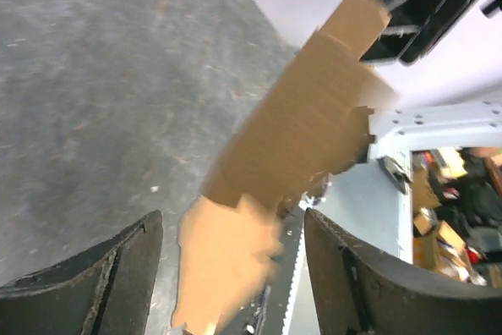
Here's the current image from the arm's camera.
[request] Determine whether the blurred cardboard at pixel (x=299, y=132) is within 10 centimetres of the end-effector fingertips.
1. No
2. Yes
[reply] 2.
